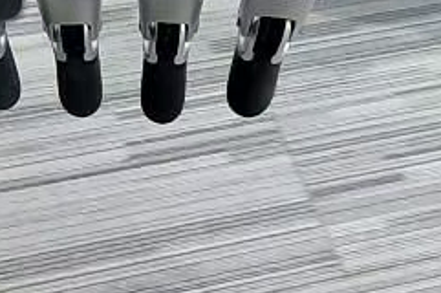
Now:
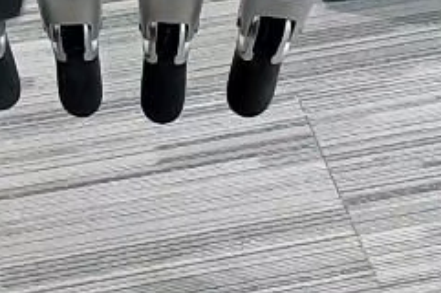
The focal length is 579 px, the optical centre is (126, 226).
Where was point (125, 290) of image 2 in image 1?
[96, 286]
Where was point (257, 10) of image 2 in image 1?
on the gripper
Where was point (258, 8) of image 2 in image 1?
on the gripper
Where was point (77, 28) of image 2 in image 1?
on the gripper
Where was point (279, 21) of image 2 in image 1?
on the gripper
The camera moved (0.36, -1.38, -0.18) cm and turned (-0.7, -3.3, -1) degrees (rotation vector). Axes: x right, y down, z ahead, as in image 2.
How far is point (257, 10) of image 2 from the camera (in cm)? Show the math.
Same point in image 1: it moves with the camera, so can't triangulate
Estimated depth ~ 16.4 cm
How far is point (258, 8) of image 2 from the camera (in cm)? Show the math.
Same point in image 1: it moves with the camera, so can't triangulate
Estimated depth ~ 16.2 cm
